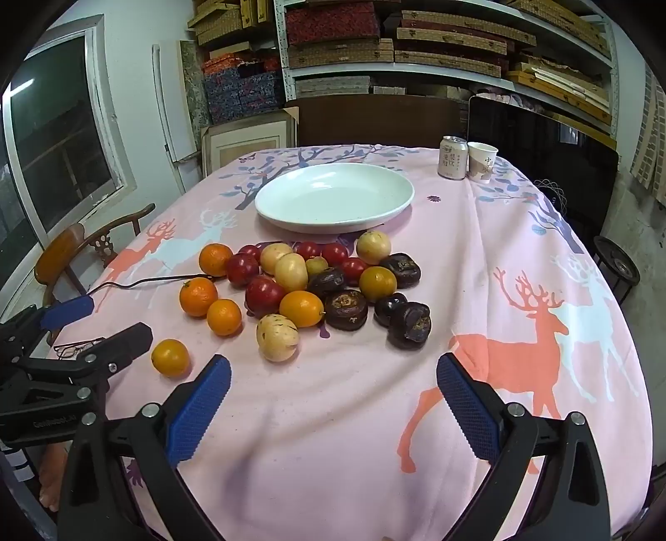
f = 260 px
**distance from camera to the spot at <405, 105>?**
approx. 979 millimetres

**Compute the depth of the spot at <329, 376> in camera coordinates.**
approx. 205 millimetres

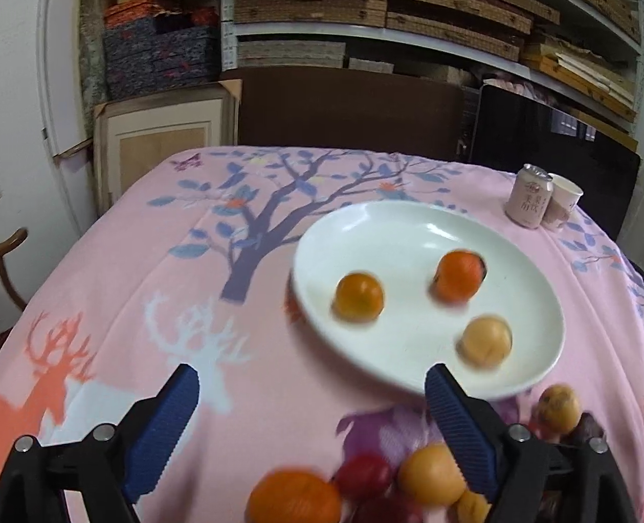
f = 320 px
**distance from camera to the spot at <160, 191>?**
approx. 423 millimetres

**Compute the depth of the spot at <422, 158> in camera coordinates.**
approx. 610 millimetres

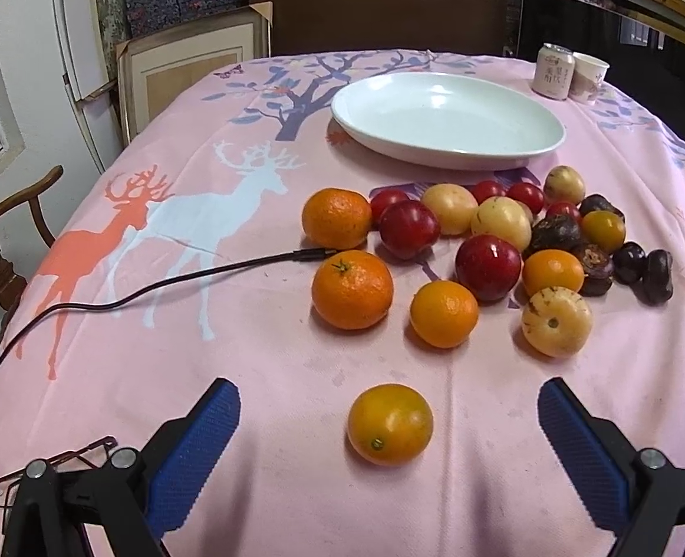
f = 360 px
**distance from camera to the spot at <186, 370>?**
approx. 193 millimetres

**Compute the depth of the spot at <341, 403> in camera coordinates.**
approx. 177 millimetres

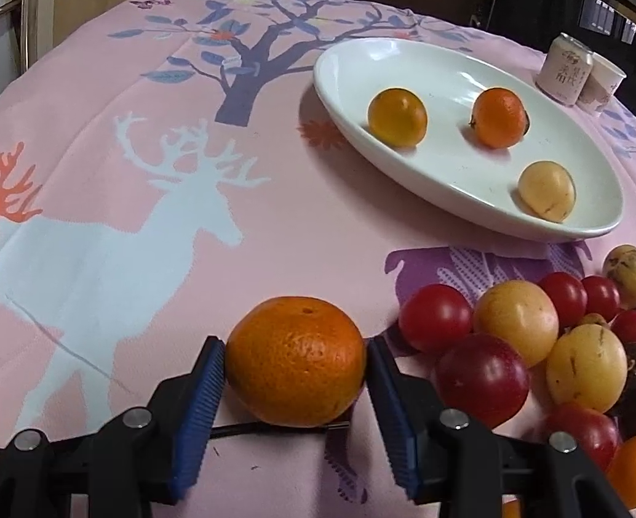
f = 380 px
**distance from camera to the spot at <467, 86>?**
approx. 320 millimetres

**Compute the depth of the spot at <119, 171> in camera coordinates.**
approx. 187 millimetres

